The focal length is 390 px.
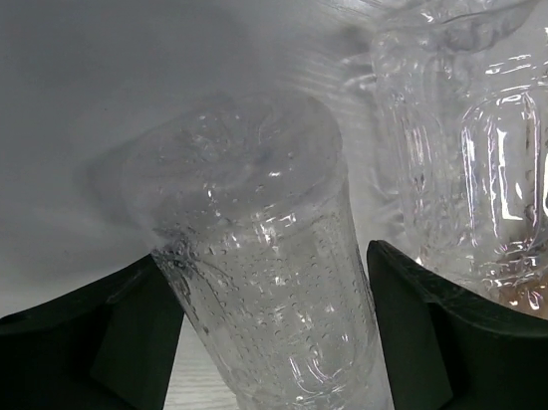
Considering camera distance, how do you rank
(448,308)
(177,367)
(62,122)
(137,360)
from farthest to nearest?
(177,367) > (62,122) > (137,360) > (448,308)

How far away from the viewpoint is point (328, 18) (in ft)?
0.45

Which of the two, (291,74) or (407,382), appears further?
(291,74)

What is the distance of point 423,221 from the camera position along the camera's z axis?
17.6cm

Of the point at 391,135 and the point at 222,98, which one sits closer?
the point at 222,98

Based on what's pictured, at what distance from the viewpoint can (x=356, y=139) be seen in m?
0.16

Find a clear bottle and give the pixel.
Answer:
[261, 278]

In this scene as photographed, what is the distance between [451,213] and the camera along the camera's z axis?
0.17 metres

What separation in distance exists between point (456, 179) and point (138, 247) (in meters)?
0.14

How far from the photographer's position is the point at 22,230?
13.3 centimetres

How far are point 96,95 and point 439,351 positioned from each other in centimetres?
12.0

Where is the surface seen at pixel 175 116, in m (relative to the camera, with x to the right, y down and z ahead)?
(-0.033, -0.030, 0.134)

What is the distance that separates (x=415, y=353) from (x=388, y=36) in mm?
113

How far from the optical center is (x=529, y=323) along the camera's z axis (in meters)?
0.07

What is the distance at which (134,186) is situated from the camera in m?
0.14

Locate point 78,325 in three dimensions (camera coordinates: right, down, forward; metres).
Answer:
(-0.037, 0.023, 0.075)

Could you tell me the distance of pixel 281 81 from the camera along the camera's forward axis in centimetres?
14.0
